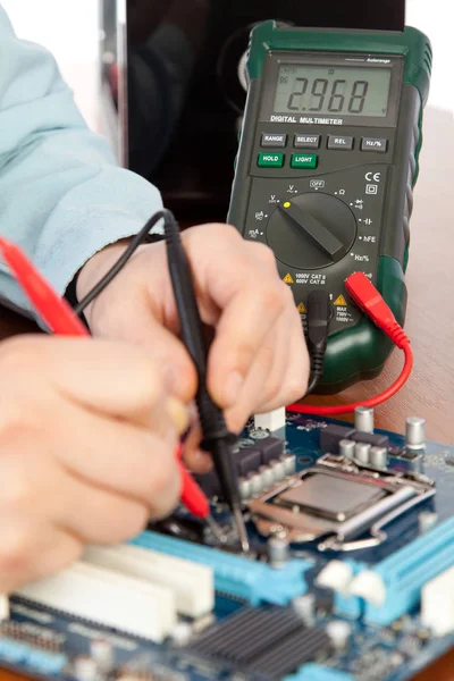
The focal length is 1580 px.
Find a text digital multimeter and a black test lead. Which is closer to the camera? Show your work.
Text digital multimeter: pixel (334, 171), depth: about 80.8 cm
Black test lead: pixel (199, 358), depth: about 63.3 cm
Compare the depths: 63.3 < 80.8
Closer: black test lead
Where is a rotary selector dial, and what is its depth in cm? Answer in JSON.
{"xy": [311, 230], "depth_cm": 78.5}
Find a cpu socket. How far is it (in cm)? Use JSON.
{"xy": [336, 502], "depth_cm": 61.8}
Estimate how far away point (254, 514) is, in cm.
61.4
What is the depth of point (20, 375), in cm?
54.5
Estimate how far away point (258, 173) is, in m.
0.819
